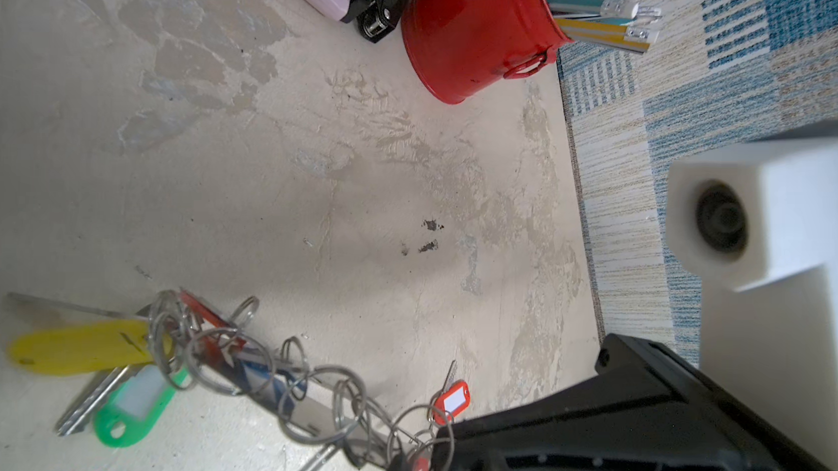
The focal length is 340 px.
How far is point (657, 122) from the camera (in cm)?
51.5
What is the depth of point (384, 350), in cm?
24.3
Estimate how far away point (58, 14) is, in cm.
13.7
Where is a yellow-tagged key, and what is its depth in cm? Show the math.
Pixel: (83, 349)
Endpoints: (76, 326), (82, 372)
Span in pixels = √((82 − 76)² + (372 − 326)²) = 46 px
True span ≈ 1.7 cm
Depth = focal length × true span / span in pixels = 340 × 1.7 / 46 = 12.6 cm
